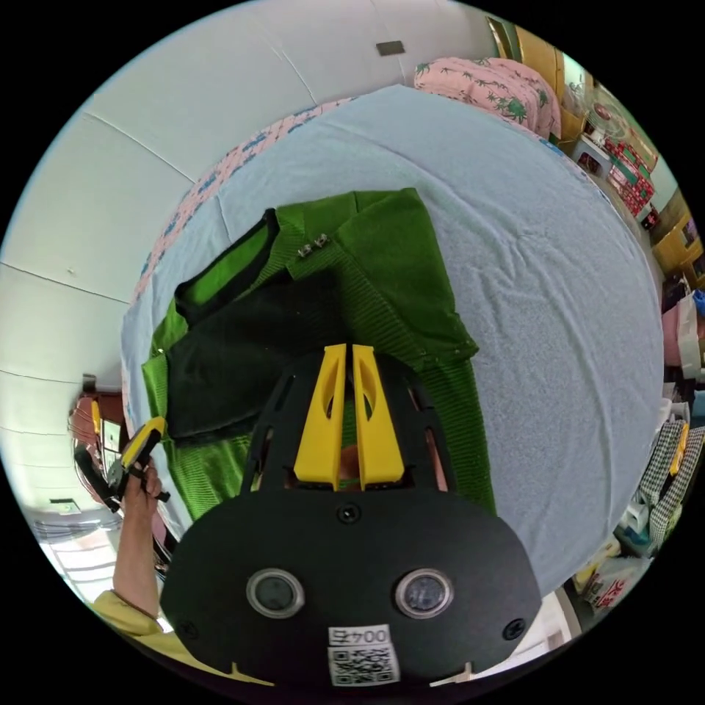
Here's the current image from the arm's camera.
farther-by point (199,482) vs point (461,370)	3.5 inches
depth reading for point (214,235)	13.0 inches
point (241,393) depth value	9.1 inches
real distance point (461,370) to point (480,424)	2.1 inches
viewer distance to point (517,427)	6.2 inches
